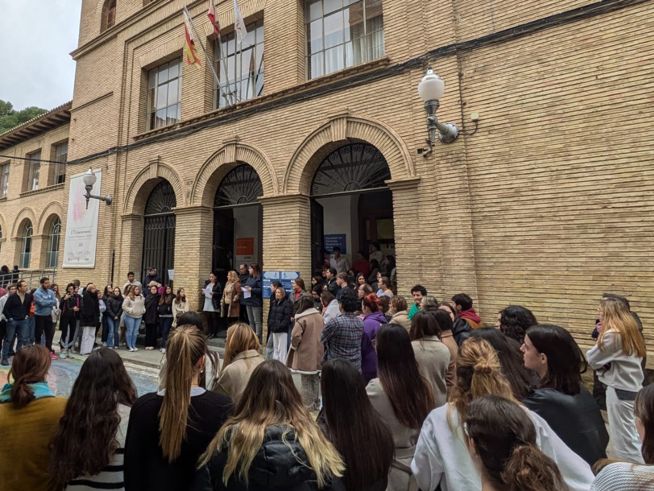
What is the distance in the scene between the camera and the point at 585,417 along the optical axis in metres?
2.96

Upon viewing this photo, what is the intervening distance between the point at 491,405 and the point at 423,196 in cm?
722

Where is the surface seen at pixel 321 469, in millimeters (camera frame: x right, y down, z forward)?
(-45, 863, 2011)

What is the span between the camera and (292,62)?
1068cm

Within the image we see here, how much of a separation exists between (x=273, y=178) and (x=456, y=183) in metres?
4.00

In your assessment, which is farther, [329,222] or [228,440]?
[329,222]

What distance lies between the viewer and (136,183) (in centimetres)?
1329

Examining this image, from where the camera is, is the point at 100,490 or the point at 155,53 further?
the point at 155,53

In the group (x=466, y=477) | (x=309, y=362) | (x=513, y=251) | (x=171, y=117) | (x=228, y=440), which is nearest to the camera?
(x=228, y=440)

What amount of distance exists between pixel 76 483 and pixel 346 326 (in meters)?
3.61

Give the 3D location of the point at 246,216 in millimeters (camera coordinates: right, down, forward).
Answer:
(-2564, -935, 14474)

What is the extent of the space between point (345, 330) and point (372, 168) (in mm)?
5304

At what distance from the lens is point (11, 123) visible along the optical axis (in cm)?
3536

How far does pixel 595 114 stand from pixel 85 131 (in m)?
14.6

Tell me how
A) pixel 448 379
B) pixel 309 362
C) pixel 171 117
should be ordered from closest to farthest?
pixel 448 379 < pixel 309 362 < pixel 171 117

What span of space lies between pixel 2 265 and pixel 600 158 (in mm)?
22139

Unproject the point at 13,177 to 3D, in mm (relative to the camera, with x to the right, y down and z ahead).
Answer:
(-15045, -3212, 20487)

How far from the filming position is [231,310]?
10724 millimetres

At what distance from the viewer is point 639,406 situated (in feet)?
6.59

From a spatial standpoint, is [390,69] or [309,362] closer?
[309,362]

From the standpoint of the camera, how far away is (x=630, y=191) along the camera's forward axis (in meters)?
7.38

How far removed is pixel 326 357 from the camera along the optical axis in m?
6.14

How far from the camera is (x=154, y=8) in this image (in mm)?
13350
